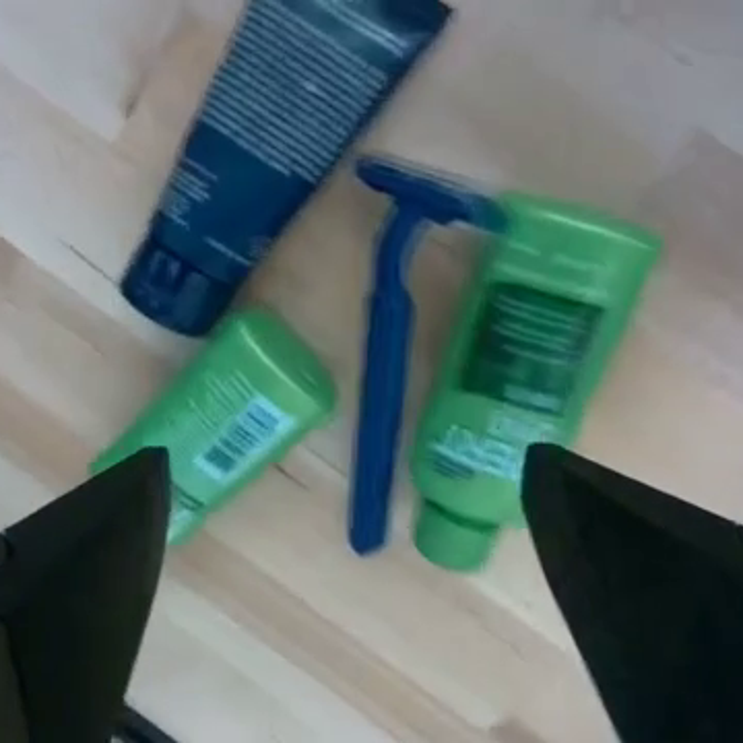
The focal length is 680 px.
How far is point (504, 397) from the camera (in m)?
0.159
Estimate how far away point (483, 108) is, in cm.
16.3
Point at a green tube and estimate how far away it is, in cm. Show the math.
Position in the image: (552, 296)
Edges: (444, 360), (583, 412)
Size in the image = √((583 − 444)² + (412 − 360)²) = 148 px
Physical size ≈ 3.5 cm
Depth = focal length × physical size ÷ size in the image = 680 × 3.5 ÷ 148 = 16.1 cm
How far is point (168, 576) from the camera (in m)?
0.241
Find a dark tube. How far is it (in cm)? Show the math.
Position in the image: (316, 62)
Edges: (208, 93), (320, 180)
Size in the image = √((320 − 208)² + (180 − 93)²) = 142 px
Physical size ≈ 3.5 cm
Depth = focal length × physical size ÷ size in the image = 680 × 3.5 ÷ 142 = 16.8 cm
